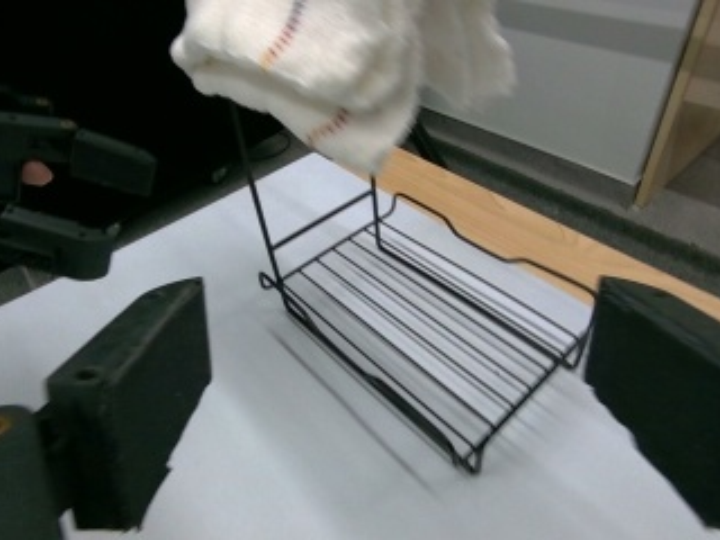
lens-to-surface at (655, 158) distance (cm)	130.5
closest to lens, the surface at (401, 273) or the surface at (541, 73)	surface at (401, 273)
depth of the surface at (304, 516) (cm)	28.4
